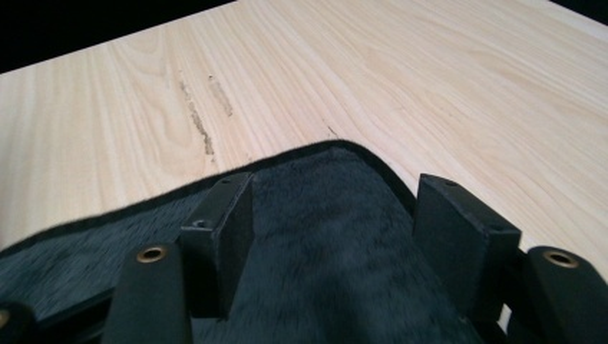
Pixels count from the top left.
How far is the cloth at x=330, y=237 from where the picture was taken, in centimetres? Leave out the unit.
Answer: 17.1
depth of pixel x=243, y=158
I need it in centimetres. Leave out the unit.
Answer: 21.0
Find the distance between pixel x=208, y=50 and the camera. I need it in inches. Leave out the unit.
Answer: 11.5
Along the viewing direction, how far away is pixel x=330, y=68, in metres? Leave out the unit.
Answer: 0.262
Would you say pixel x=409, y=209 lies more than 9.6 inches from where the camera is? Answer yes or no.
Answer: No
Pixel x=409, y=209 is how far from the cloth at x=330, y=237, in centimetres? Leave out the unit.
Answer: 4.8
